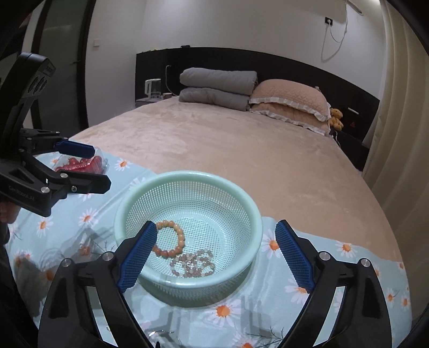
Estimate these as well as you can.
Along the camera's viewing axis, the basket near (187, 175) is 11.9 inches out.
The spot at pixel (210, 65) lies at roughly 57.5 inches from the camera.
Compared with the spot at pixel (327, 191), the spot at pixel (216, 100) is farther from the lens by 31.8 inches.
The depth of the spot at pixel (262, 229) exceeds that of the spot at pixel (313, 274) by 6.0 inches.
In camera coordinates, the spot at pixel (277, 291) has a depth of 7.7 inches.
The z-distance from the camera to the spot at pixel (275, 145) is 26.5 inches.
